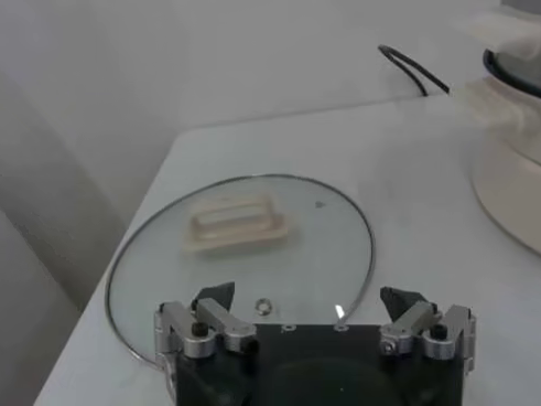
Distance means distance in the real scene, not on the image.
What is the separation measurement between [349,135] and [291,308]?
337 millimetres

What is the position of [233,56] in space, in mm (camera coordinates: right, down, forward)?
(-61, -242, 605)

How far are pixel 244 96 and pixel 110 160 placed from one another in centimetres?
29.5

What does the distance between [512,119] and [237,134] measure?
0.441 metres

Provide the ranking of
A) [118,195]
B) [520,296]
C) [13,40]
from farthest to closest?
1. [118,195]
2. [13,40]
3. [520,296]

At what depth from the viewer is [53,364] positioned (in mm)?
688

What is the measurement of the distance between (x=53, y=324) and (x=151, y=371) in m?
0.520

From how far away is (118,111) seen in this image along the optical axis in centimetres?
66.3

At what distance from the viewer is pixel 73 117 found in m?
0.670

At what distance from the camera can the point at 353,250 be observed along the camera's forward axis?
36.5 cm

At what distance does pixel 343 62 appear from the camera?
0.607 meters

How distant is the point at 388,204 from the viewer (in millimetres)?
420

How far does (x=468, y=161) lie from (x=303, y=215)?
235mm

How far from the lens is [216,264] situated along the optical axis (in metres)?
0.381

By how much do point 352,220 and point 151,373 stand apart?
0.808 ft

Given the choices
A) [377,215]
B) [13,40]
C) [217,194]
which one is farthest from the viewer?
[13,40]

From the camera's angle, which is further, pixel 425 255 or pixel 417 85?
pixel 417 85

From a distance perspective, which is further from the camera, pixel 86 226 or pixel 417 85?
pixel 86 226

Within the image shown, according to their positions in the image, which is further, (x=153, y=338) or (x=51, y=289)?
(x=51, y=289)

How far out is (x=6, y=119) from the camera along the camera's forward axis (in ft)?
2.206

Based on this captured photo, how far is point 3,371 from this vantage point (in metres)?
0.585

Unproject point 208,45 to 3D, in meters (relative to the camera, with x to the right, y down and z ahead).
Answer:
(-0.100, -0.255, 0.595)

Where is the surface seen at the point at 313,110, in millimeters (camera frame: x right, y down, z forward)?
(79, -167, 659)
